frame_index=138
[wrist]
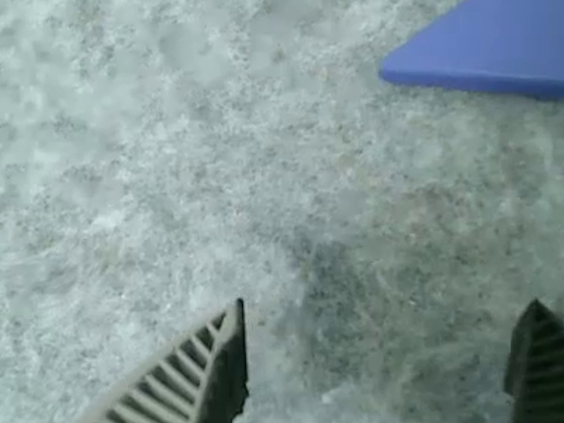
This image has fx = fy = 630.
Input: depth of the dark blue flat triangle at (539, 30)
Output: around 12.8 centimetres
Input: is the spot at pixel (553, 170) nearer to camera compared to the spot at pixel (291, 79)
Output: yes
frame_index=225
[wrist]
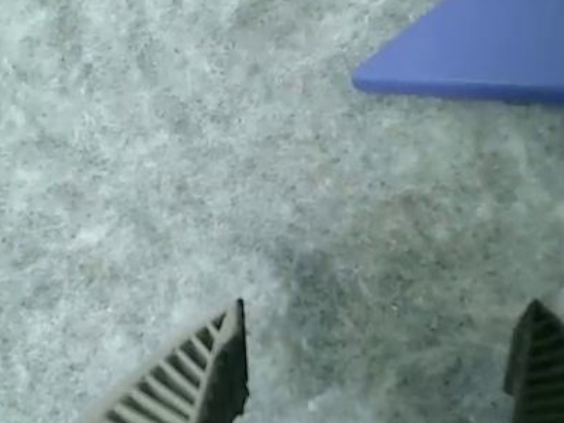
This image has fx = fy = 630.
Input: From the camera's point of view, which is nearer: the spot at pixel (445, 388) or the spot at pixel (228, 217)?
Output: the spot at pixel (445, 388)
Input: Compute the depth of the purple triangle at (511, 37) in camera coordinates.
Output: around 13.0 centimetres
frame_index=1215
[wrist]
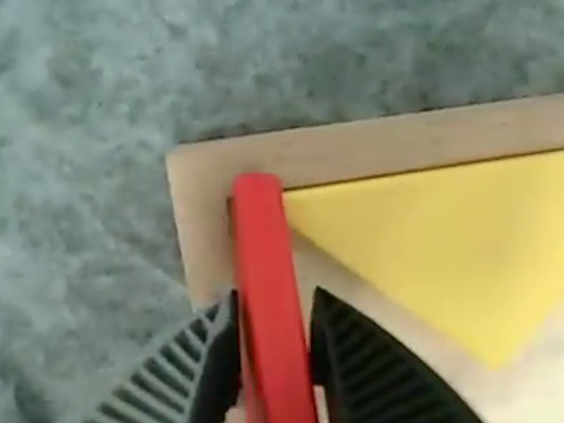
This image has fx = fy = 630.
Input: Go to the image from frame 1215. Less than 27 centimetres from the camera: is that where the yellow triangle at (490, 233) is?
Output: yes
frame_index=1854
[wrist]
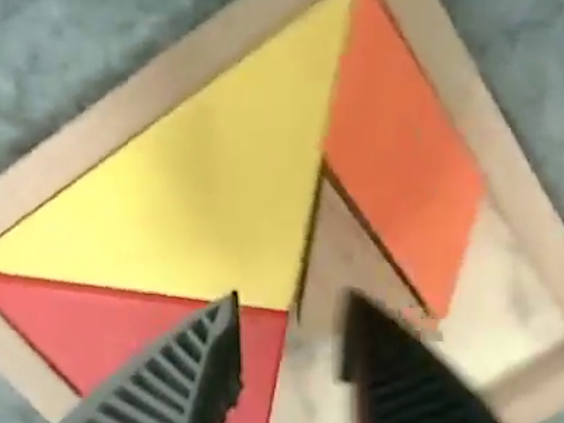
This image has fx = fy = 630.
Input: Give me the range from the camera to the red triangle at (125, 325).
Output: around 13.6 centimetres
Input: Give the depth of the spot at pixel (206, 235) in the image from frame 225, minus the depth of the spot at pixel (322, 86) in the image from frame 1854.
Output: 3.4 centimetres
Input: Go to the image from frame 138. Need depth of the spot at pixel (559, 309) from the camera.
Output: around 12.6 centimetres
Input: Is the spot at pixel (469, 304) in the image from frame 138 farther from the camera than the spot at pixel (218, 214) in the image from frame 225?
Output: no
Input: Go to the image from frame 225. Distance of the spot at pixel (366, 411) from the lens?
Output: around 13.4 centimetres
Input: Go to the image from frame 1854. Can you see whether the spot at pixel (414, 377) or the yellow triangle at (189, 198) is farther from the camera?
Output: the yellow triangle at (189, 198)
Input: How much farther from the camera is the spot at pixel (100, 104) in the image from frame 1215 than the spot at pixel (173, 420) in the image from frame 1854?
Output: 3.2 centimetres
